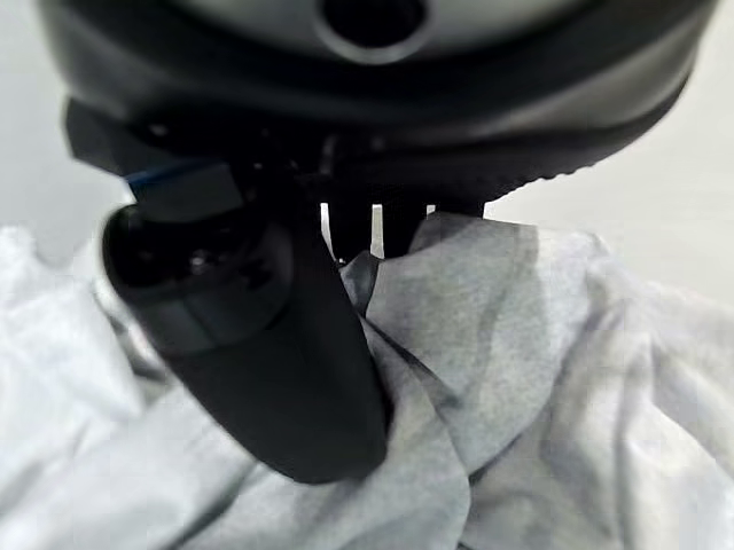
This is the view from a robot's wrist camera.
> Estimate the distance from the camera to point [507, 391]. (Unit: centimeters) Return JSON.
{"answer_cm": 10.3}
> Identify the one closer to the camera: point [515, 527] or point [243, 395]. Return JSON.
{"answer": "point [243, 395]"}
> Depth of point [539, 160] from the viewer? (Unit: centimeters) Return JSON.
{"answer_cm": 6.7}
> Need depth of point [264, 235] from the camera. (Unit: centimeters) Return JSON.
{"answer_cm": 5.8}
> From the camera, how far is point [475, 269]? (Unit: centimeters) Return JSON.
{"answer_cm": 10.2}
> From where this photo was taken, how far away is point [379, 438]? (Unit: centimeters) Return JSON.
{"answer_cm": 9.1}
